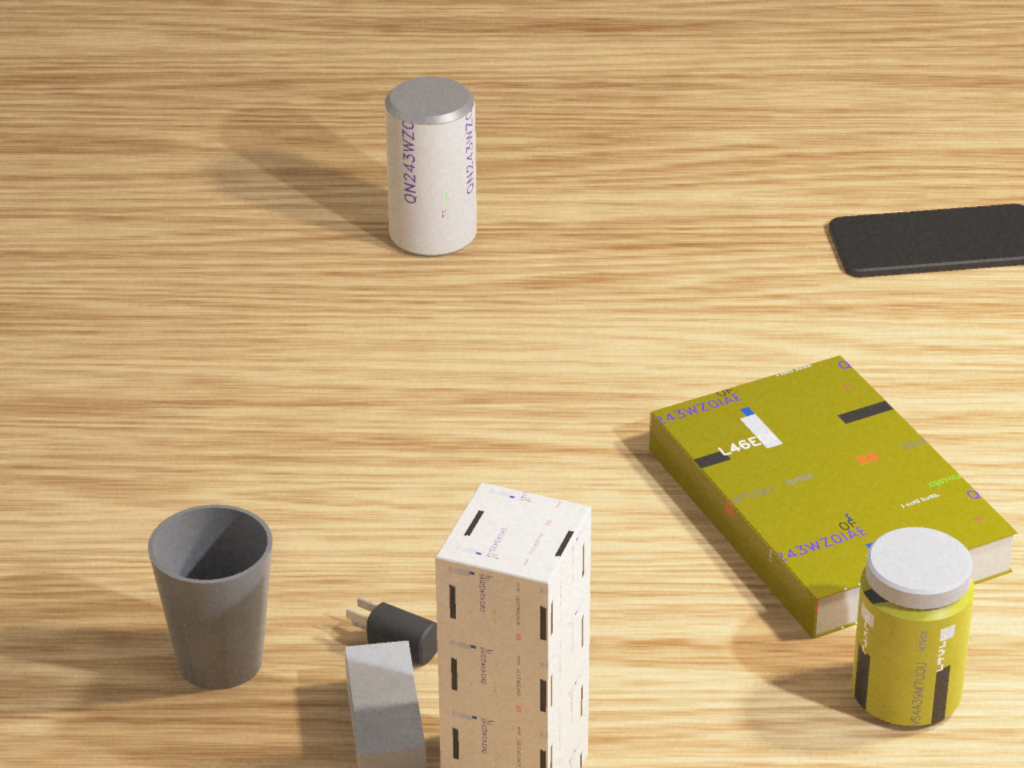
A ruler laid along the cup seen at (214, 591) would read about 0.1 m.
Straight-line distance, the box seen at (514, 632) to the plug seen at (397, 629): 0.2 m.
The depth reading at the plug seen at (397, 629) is 1.8 m.
